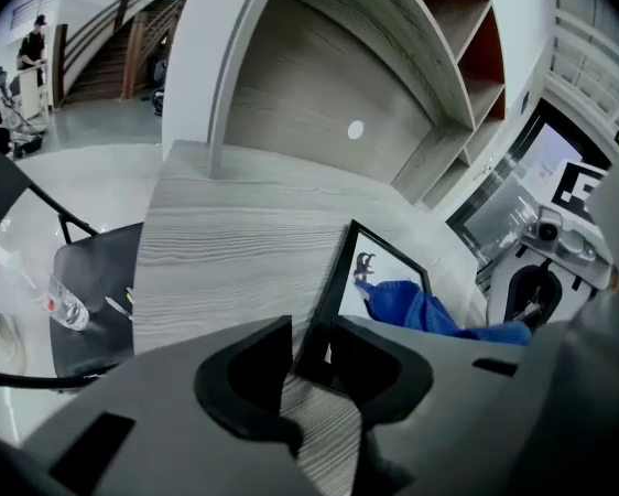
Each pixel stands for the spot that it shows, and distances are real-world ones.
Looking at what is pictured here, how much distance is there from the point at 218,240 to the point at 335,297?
0.388ft

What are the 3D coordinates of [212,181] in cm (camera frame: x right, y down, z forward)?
(-12.7, -8.6, 18.8)

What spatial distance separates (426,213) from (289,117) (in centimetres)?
60.5

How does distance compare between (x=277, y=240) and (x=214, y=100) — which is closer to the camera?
(x=277, y=240)

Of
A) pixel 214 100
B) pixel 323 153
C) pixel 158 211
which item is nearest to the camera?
pixel 158 211

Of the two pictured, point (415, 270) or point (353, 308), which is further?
point (415, 270)

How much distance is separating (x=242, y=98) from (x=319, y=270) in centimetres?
31.2

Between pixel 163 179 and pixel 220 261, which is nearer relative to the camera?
pixel 220 261

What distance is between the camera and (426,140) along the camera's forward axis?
43.5 cm

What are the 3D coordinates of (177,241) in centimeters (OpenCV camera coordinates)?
(-11.5, -0.4, 12.3)

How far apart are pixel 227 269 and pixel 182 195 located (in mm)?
109

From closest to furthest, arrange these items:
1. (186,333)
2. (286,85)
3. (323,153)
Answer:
(186,333), (286,85), (323,153)

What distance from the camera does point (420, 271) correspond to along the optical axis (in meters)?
0.23

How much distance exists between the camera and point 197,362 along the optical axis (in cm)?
4.2

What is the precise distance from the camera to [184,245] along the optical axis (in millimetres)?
124

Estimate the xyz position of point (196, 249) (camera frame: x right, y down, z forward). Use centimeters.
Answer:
(-9.7, 0.2, 12.7)

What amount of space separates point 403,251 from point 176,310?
0.31m

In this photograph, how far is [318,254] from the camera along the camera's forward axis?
0.18 meters

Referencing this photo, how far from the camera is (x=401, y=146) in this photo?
446 millimetres

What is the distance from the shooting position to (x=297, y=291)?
14.4 centimetres

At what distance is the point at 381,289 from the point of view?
5.81 inches

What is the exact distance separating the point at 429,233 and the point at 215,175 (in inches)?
20.42

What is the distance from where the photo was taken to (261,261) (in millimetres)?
148
